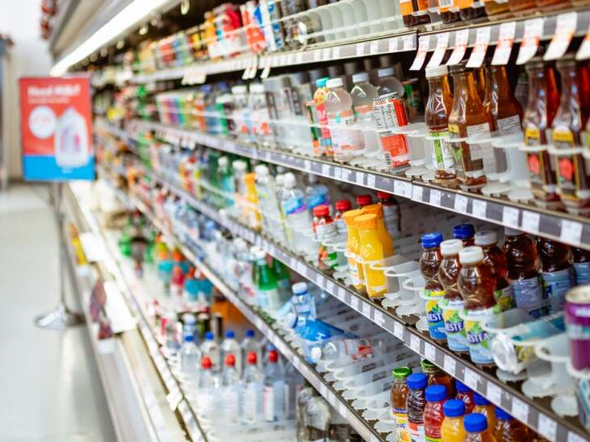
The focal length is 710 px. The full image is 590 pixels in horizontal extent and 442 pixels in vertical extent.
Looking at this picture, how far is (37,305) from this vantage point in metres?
6.29

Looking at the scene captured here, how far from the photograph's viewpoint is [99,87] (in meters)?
10.3

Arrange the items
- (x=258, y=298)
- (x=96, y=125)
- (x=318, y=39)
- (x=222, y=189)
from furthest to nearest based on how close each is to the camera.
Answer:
(x=96, y=125), (x=222, y=189), (x=258, y=298), (x=318, y=39)

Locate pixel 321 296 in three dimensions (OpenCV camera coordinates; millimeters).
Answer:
(120, 343, 3230)

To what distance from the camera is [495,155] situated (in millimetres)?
1706

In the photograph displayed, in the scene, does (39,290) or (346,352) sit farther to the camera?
(39,290)

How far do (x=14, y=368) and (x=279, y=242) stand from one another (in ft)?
8.83

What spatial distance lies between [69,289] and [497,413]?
224 inches

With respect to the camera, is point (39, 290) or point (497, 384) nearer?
point (497, 384)

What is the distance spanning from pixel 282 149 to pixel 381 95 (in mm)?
882

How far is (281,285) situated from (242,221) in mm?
415

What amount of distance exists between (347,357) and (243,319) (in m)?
1.73

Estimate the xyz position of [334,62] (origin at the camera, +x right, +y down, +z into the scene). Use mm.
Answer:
(195, -787, 3495)

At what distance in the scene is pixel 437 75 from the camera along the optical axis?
6.08 ft

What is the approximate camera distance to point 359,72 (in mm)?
2641

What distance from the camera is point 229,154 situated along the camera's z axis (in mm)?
4354

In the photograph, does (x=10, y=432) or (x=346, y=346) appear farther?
(x=10, y=432)

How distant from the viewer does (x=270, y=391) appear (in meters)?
3.13

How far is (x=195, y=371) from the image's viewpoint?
3.65m

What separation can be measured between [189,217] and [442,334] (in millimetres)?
2986

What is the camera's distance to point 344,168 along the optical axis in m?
2.36

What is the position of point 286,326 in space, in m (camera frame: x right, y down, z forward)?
(-0.04, 0.44, 2.98)

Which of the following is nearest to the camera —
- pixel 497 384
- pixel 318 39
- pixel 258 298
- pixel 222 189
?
pixel 497 384
